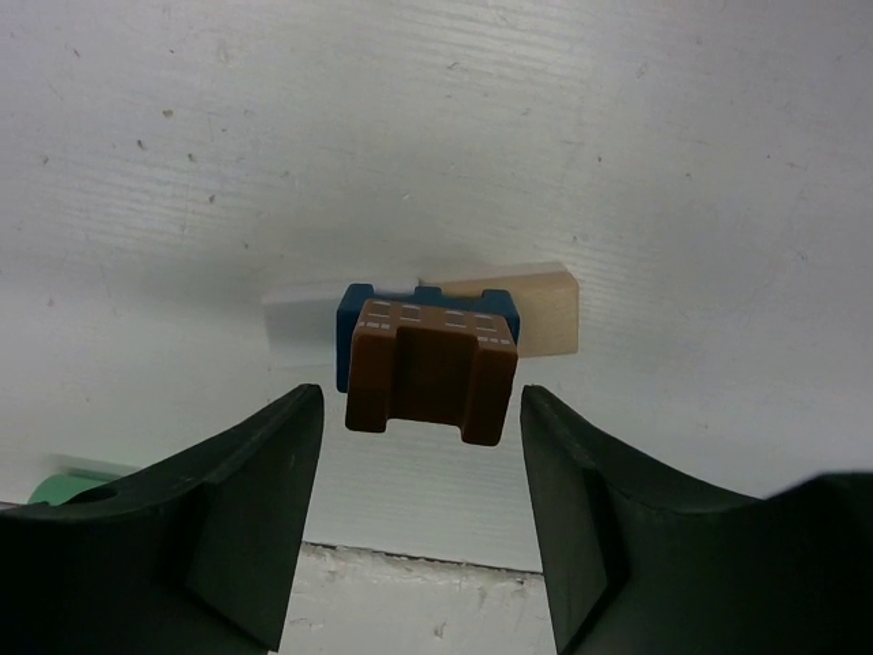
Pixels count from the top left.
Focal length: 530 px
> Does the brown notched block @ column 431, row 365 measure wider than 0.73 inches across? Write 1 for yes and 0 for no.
1
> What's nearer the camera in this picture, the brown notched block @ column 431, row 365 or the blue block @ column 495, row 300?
the brown notched block
